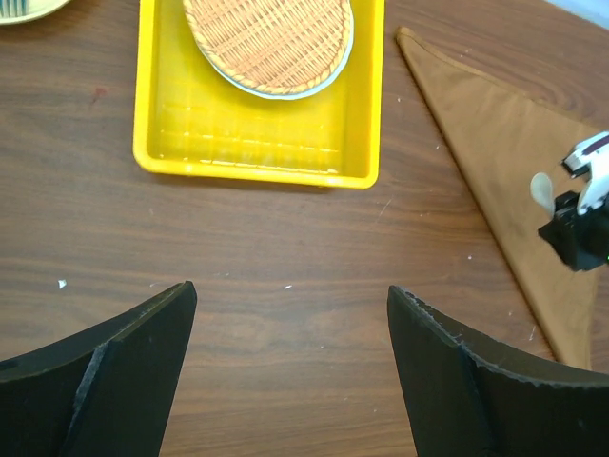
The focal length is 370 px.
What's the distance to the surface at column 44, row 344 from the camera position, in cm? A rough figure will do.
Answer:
36
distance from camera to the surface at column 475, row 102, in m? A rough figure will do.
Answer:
0.53
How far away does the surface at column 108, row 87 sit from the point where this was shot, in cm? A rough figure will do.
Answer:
37
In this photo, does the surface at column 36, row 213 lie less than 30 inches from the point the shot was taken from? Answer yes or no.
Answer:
Yes
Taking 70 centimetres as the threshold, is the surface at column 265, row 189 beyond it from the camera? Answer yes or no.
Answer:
No
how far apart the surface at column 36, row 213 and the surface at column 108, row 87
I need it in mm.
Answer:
143
